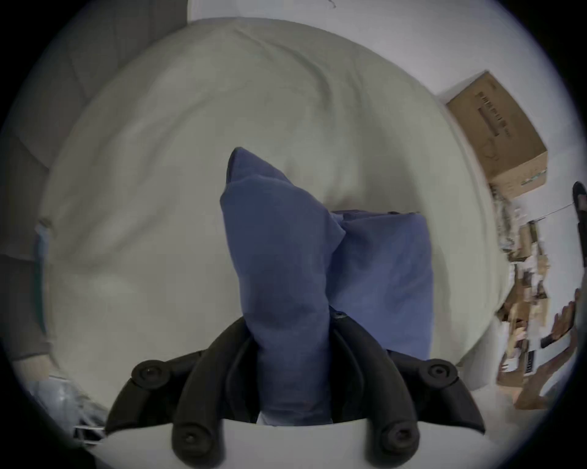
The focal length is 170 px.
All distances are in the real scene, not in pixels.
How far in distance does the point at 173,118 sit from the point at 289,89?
160mm

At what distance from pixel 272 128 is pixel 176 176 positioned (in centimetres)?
11.2

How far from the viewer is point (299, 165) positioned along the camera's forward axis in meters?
0.165

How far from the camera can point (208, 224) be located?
0.133 meters

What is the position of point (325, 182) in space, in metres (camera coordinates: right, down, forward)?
(0.032, -0.054, 0.169)

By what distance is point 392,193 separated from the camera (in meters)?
0.193

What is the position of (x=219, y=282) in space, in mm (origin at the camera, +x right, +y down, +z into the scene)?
(-58, 38, 127)

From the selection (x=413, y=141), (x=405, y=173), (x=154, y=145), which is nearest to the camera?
(x=154, y=145)

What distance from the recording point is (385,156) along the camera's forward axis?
0.207 metres

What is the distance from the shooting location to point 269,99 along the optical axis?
0.579 ft

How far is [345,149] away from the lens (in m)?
0.187

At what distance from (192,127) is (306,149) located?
12.9 centimetres

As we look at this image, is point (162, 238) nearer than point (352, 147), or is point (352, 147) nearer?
point (162, 238)

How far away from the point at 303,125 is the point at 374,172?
4.05 inches

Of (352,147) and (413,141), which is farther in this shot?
(413,141)

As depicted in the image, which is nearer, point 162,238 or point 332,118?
point 162,238

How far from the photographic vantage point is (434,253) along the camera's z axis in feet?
0.647

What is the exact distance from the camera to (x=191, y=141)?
0.462 ft

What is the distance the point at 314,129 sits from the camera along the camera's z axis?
18.1 cm

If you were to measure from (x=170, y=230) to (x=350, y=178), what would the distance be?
185 millimetres

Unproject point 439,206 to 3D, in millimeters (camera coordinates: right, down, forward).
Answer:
(247, -50, 225)

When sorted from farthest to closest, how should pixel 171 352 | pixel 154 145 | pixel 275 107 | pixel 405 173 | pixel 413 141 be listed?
1. pixel 413 141
2. pixel 405 173
3. pixel 275 107
4. pixel 154 145
5. pixel 171 352

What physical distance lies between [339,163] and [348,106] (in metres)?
0.132
